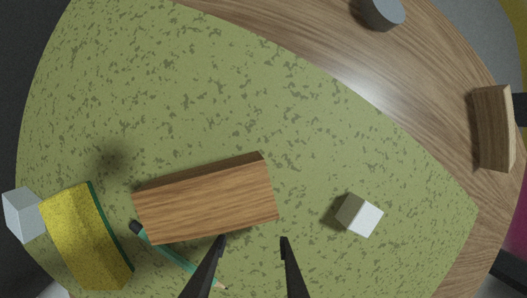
Q: Operator here: in the gripper camera, should I jog up or down to aim at the cylinder at (382, 13)?
A: up
Q: Operator here: in the gripper camera, should I jog up or down to aim at point (166, 84)?
A: up
Q: Operator here: in the gripper camera, should I jog up or down to aim at the block at (207, 200)?
A: up
Q: Operator here: in the gripper camera, should I jog up or down to aim at the pencil at (170, 253)?
A: down
